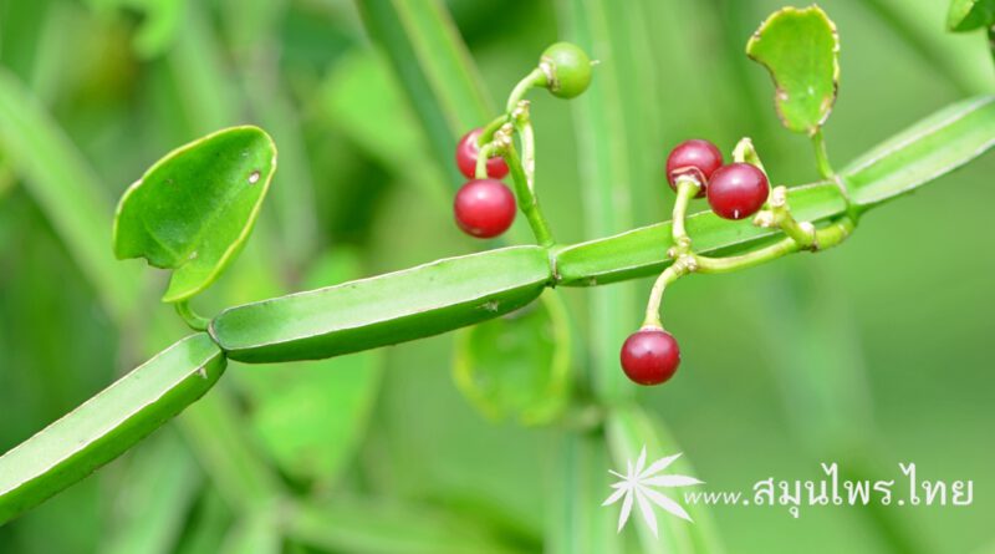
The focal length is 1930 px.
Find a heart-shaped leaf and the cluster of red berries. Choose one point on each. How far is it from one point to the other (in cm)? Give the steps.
Heart-shaped leaf: at (197, 207), depth ≈ 28.1 cm
Cluster of red berries: at (728, 204), depth ≈ 27.7 cm
Offset across the image ≈ 7.7 cm
Depth offset = 28.1 − 27.7 = 0.4 cm
Distance = √(offset across the image² + depth offset²) = √(7.7² + 0.4²) = 7.7 cm
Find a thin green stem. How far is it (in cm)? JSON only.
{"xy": [777, 249], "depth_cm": 28.6}
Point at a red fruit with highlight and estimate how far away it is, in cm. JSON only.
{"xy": [651, 356], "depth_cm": 27.7}
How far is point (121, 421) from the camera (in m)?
0.278
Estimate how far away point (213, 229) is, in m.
0.280
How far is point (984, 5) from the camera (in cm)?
30.3
